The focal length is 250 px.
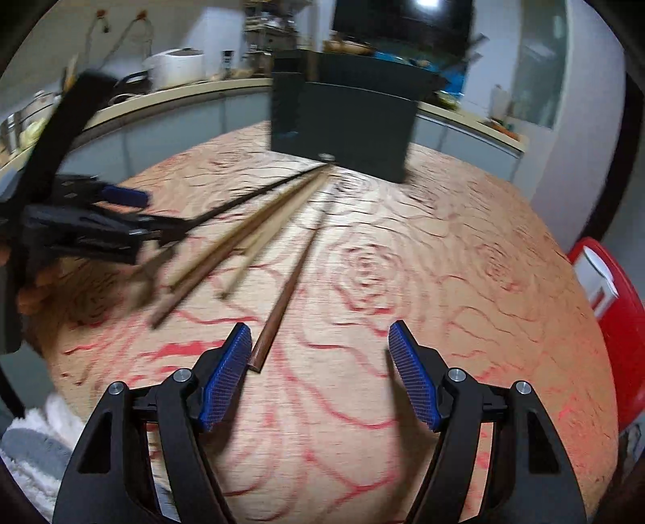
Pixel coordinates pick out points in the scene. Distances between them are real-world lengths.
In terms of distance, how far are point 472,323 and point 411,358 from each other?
92mm

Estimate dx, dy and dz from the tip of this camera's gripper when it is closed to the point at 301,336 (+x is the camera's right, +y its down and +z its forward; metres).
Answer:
(-0.011, 0.003, 0.001)

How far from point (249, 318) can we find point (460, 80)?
1742 mm

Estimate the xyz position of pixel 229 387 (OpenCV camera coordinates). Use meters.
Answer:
(-0.035, 0.048, 0.083)

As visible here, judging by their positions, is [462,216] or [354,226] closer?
[354,226]

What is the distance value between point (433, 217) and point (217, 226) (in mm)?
218

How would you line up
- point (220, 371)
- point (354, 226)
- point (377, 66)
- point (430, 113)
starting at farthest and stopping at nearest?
1. point (430, 113)
2. point (377, 66)
3. point (354, 226)
4. point (220, 371)

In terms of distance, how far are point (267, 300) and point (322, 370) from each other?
54 mm

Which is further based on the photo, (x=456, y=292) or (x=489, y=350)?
(x=456, y=292)

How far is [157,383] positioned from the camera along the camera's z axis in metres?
0.10

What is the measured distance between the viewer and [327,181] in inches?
11.03

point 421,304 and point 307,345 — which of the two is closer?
point 307,345

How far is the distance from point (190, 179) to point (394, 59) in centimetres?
161.0

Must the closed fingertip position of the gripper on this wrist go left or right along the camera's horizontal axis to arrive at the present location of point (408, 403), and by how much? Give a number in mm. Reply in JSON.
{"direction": "right", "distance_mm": 44}

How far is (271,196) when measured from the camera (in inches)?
9.44

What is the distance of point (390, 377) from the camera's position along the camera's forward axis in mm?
116

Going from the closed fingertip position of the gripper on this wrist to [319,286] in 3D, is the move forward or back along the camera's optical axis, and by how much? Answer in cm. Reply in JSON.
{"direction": "forward", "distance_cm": 3.0}

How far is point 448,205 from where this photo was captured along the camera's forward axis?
282 mm

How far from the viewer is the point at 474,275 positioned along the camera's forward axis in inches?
7.29

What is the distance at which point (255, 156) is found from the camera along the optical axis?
326 millimetres

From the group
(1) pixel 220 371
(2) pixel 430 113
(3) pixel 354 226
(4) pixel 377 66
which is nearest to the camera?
(1) pixel 220 371

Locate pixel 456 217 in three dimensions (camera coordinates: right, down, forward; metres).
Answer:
(0.162, -0.055, 0.260)

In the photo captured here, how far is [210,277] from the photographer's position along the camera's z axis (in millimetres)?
153

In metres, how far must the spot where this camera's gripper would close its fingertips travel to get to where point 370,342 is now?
0.03

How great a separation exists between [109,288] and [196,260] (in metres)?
0.07

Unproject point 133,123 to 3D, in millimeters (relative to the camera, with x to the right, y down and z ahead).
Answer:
(-522, -394, 459)

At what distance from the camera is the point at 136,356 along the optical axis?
103 mm
